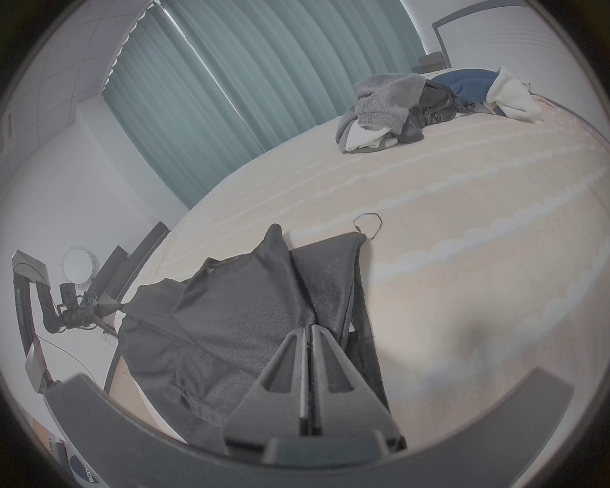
[request] Please tell me the depth of the spot at 229,327 as seen from the camera. Use mm. Leave out the unit.
[reply] 125
[request] Give me the depth of the spot at 218,265. Use mm. Leave out the unit.
[reply] 207
[request] Can you tell how far the spot at 218,309 is from the camera, in mm? Leave out the unit.
[reply] 150
[request] What distance separates the spot at 260,298 from the camera, in mm? Leave out the unit.
[reply] 135
[request] What's the camera's distance to the spot at 243,240, in mm? Leave out the unit.
[reply] 266
